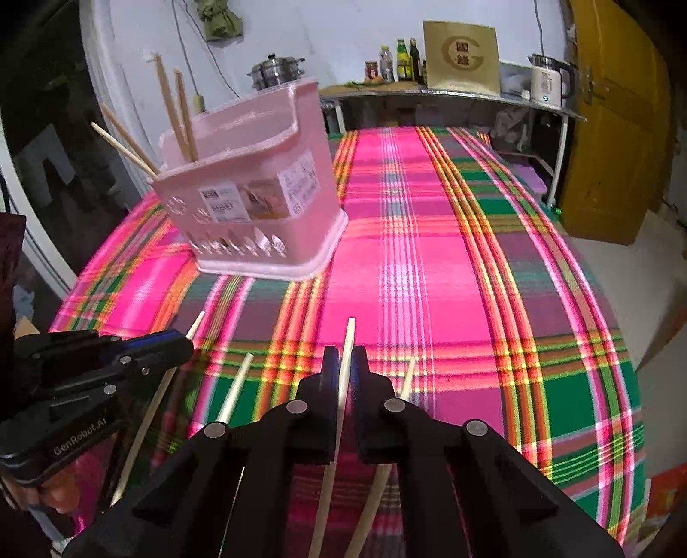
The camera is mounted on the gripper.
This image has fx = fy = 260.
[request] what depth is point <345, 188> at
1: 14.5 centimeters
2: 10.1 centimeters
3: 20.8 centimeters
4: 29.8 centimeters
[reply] 4
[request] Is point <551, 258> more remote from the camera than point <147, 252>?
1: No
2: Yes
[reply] 1
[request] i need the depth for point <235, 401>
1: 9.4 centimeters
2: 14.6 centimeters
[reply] 2
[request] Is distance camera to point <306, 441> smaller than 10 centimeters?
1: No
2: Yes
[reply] 2
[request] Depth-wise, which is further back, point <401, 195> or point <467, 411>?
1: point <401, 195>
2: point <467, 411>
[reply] 1
